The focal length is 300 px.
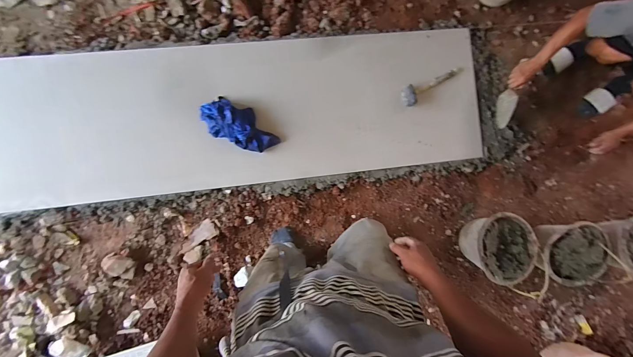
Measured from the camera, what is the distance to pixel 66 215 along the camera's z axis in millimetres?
1120

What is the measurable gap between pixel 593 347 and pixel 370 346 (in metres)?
1.715

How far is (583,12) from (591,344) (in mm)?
1431

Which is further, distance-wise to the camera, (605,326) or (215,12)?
(605,326)

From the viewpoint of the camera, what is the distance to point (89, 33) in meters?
1.170

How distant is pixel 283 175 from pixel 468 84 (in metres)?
0.892

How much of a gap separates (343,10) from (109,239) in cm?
134.9

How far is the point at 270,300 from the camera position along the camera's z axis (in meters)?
0.548

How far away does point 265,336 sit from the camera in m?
0.427

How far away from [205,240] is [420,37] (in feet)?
4.111

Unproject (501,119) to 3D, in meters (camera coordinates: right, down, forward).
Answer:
(0.816, -0.259, 1.338)

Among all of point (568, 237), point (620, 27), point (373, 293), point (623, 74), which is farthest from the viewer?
point (623, 74)

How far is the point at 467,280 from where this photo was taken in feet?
4.345

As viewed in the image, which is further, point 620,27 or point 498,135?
point 498,135

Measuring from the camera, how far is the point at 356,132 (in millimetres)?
1318

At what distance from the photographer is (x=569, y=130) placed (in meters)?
1.413

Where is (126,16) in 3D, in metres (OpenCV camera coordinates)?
(-0.750, -0.638, 1.183)

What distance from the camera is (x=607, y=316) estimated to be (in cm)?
140.1

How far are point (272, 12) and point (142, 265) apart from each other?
1160 mm

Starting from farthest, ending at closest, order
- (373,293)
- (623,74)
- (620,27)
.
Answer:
(623,74) → (620,27) → (373,293)

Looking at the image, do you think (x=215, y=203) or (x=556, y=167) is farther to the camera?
(x=556, y=167)

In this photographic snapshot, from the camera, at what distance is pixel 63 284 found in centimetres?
113.2

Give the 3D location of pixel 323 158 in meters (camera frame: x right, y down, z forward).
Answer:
(0.029, -0.084, 1.310)
